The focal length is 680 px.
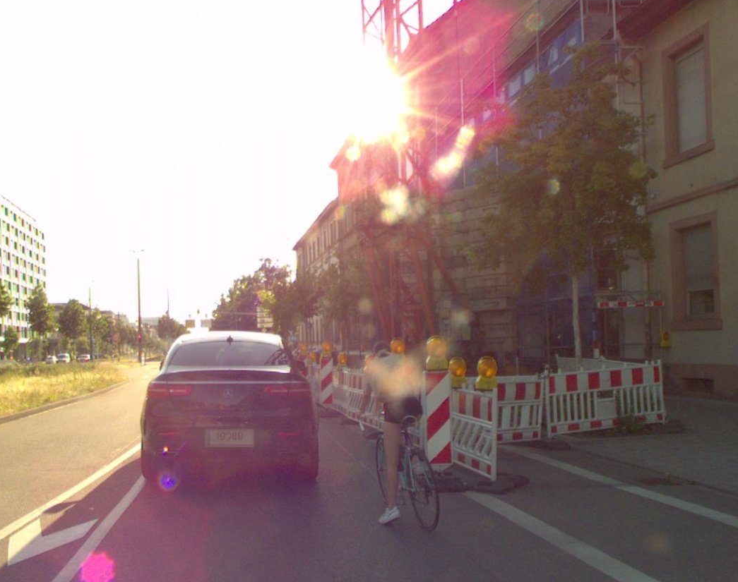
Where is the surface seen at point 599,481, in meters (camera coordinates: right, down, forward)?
(2.43, 2.12, 8.16)

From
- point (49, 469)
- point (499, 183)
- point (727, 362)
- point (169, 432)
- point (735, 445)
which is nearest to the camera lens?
point (169, 432)

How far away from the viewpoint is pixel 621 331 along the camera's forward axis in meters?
18.5

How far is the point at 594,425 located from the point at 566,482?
3458mm

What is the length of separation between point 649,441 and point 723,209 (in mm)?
6466

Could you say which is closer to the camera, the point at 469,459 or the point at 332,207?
the point at 469,459

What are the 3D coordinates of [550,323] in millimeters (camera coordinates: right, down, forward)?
(4235, 860, 18384)

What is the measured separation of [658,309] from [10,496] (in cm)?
1476

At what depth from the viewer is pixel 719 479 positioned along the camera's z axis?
8272 millimetres

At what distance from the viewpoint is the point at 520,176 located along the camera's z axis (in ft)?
40.8

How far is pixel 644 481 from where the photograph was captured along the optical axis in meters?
8.31

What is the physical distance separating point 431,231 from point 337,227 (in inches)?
1444

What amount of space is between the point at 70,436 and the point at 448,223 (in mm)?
10710

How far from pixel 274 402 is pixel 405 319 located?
9734 millimetres

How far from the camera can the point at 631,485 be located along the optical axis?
314 inches

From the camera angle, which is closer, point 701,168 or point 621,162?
point 621,162

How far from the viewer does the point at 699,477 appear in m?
8.40

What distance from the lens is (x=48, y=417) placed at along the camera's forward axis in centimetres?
1398

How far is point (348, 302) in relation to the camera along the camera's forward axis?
102 ft

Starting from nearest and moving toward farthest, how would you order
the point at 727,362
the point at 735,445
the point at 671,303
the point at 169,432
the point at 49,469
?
the point at 169,432, the point at 49,469, the point at 735,445, the point at 727,362, the point at 671,303

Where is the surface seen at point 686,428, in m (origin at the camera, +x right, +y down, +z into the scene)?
(4.73, 2.17, 11.77)

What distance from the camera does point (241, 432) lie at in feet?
22.5

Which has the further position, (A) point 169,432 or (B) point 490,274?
(B) point 490,274
